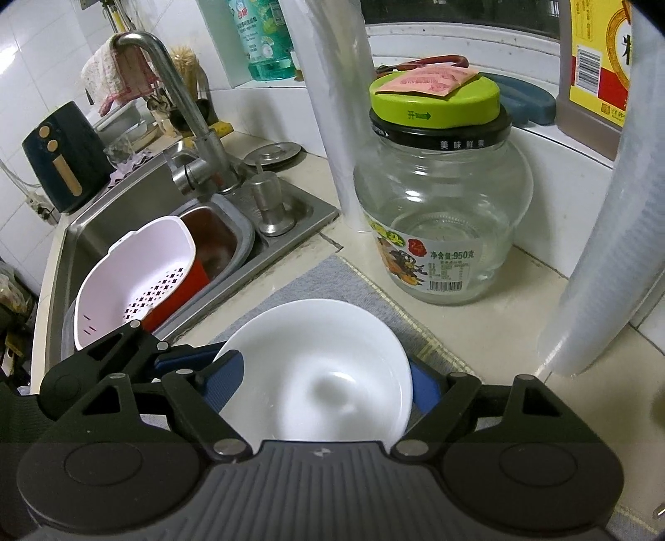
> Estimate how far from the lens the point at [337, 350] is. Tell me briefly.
165 mm.
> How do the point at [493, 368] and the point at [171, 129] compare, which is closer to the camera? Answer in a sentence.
The point at [493, 368] is the nearer one.
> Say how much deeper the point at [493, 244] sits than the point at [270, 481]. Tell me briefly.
by 111 mm
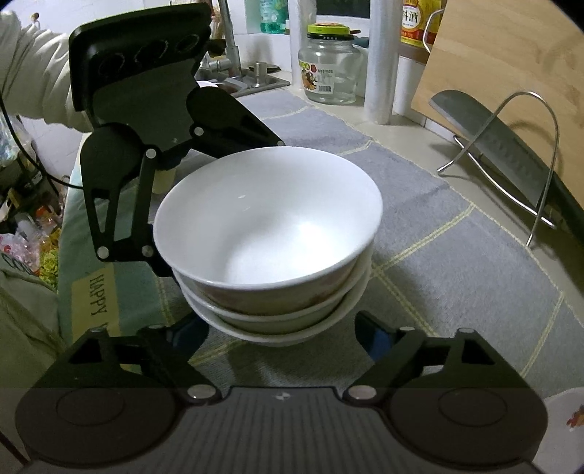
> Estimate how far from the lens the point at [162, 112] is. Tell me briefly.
156 mm.
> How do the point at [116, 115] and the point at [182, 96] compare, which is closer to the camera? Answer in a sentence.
The point at [116, 115] is the nearer one.
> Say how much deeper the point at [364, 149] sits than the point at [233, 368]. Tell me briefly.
by 156 mm
